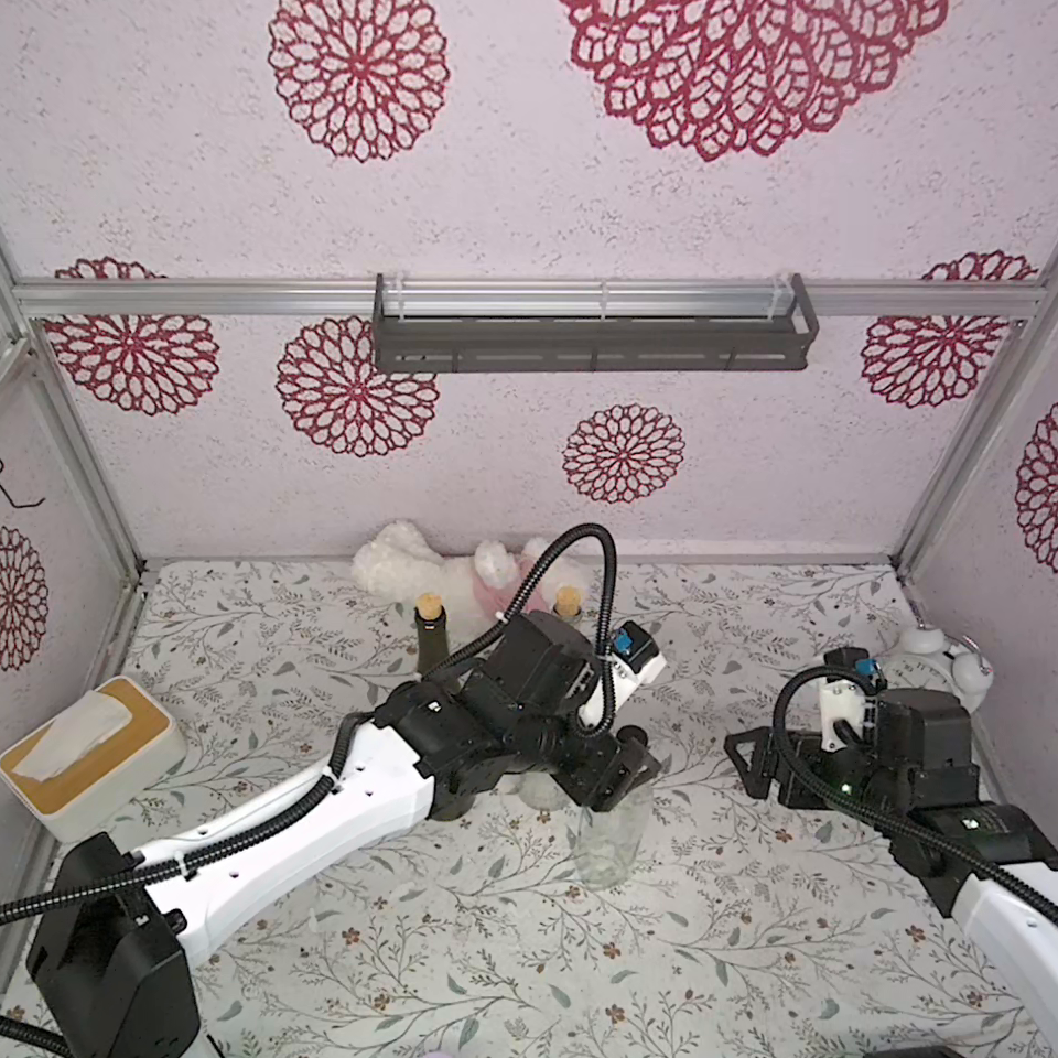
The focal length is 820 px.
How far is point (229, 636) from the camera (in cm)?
115.2
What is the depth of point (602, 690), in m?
0.646
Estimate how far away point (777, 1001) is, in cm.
83.9
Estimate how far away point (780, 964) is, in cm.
86.1
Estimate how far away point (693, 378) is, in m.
1.060
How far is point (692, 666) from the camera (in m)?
1.119
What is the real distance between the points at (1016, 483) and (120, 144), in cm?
111.0
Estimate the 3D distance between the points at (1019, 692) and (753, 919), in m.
0.432
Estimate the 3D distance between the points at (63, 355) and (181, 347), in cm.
14.9
